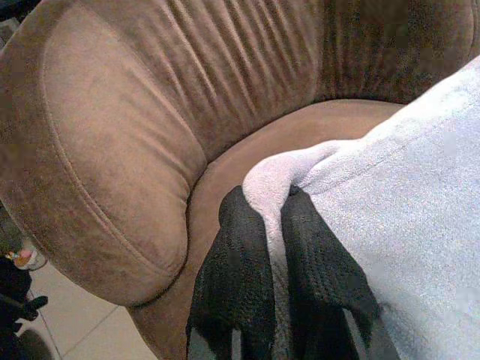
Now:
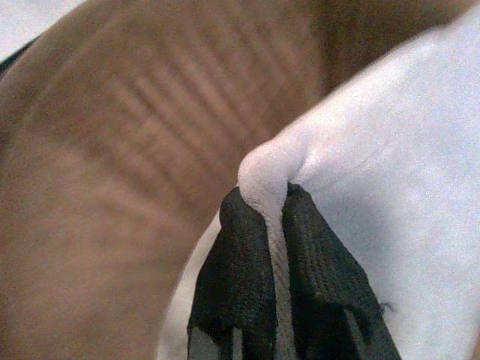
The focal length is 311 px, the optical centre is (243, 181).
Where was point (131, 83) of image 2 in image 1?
out of view
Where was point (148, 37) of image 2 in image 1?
out of view
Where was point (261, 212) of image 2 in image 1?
moved
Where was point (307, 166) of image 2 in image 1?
moved
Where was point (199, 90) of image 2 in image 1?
[218, 10]
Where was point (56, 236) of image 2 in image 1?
[87, 73]
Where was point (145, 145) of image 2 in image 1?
[168, 40]
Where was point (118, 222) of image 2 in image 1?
[136, 88]
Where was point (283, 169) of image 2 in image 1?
moved
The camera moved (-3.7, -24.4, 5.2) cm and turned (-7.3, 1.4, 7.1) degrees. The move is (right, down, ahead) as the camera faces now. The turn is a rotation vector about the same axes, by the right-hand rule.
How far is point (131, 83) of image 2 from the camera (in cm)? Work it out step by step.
Same point in image 1: out of view, so can't triangulate
Estimated depth: about 43.7 cm
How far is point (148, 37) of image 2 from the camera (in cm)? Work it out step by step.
Same point in image 1: out of view, so can't triangulate
Estimated depth: about 44.5 cm
